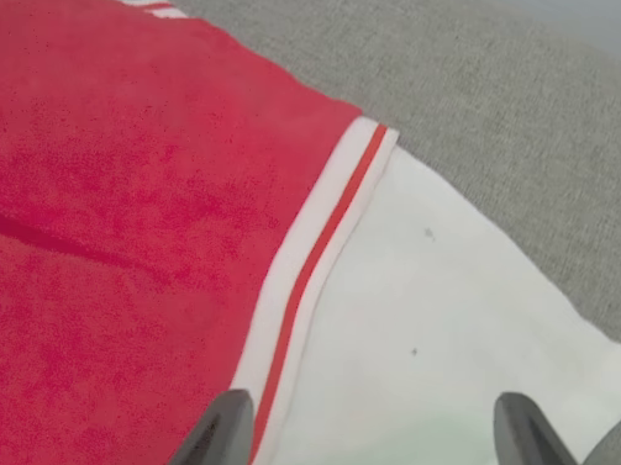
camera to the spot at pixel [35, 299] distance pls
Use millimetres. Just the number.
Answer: 153
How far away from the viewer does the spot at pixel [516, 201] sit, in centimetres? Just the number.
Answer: 23.3
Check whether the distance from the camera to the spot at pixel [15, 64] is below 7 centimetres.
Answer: no
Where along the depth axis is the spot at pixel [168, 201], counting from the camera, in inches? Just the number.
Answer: 6.6
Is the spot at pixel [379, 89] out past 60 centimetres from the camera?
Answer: no
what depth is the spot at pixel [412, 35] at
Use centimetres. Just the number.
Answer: 28.8
